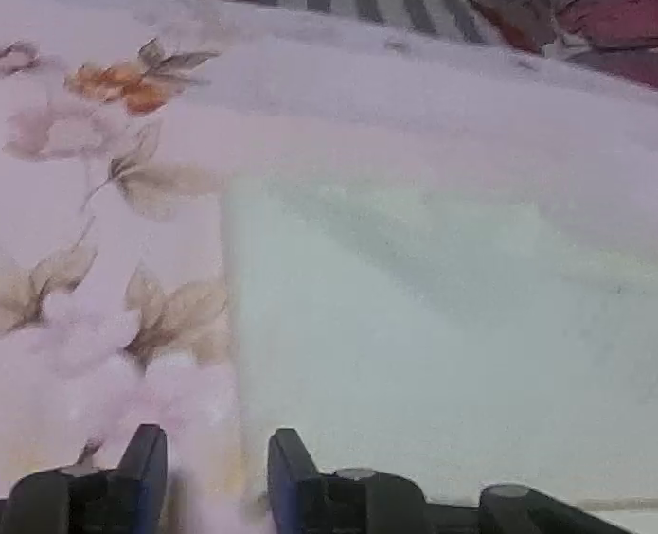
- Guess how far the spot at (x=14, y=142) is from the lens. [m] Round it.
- The depth is 0.28 m.
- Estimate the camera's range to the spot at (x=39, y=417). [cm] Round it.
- The spot at (x=39, y=417) sits about 19 cm away.
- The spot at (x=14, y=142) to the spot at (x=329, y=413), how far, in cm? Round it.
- I'd say 18 cm.
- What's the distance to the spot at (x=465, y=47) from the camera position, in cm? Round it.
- Looks like 50 cm.
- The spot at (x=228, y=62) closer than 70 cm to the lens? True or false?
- true
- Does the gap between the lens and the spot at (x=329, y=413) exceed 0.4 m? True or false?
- false
